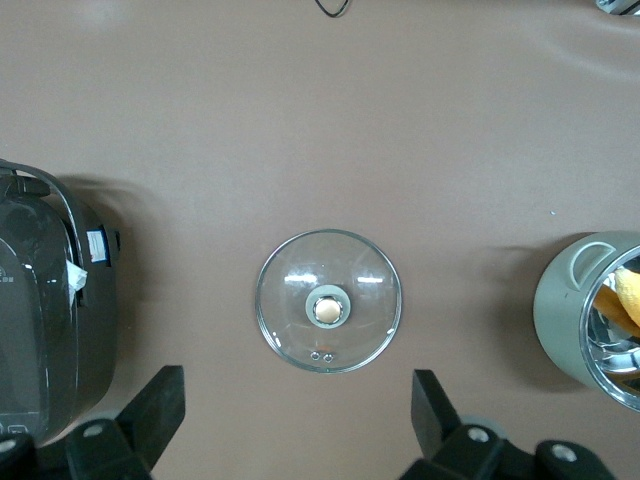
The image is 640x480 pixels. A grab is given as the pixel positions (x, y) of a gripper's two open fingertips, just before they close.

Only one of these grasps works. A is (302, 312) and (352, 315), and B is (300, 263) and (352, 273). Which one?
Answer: A

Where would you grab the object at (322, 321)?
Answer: [[299, 304], [355, 306]]

